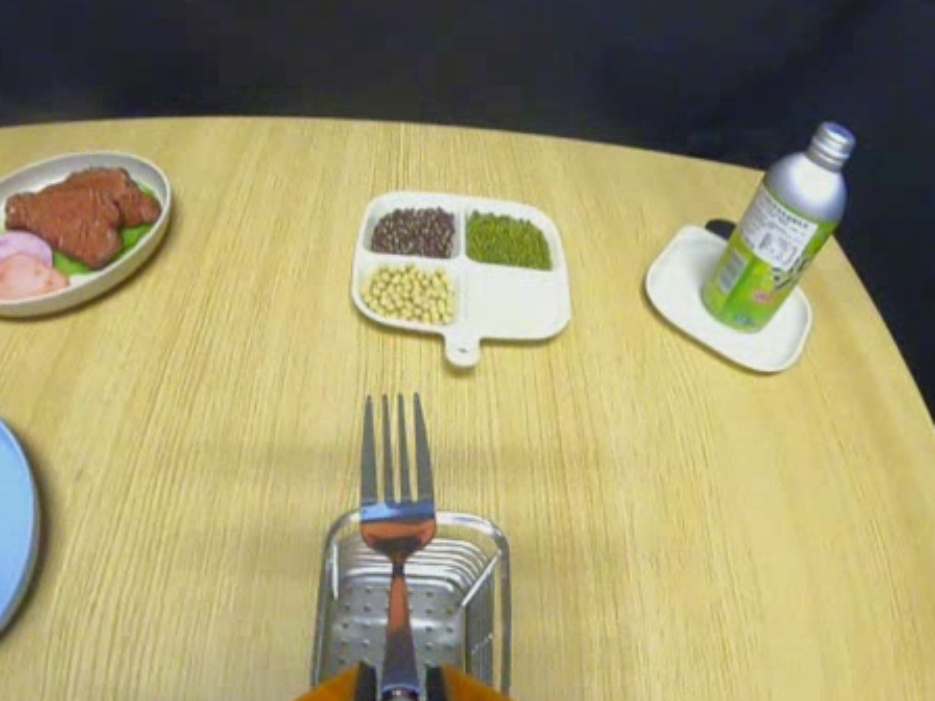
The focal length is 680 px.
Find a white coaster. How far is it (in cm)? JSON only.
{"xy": [769, 345], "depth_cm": 46.3}
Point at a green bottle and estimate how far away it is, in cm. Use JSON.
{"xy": [775, 234], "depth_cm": 38.5}
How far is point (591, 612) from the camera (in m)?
0.339
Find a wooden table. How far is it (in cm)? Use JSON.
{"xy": [762, 558], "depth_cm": 35.6}
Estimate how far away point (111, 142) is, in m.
0.613
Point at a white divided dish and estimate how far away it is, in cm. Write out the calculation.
Pixel: (522, 309)
Edge pixels: (352, 268), (568, 295)
Apparent size = sqrt((568 - 352)^2 + (295 - 268)^2) = 218 px
Real size: about 15.7 cm
Depth = focal length * real size / apparent size = 680 * 15.7 / 218 = 49.0 cm
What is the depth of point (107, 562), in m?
0.350
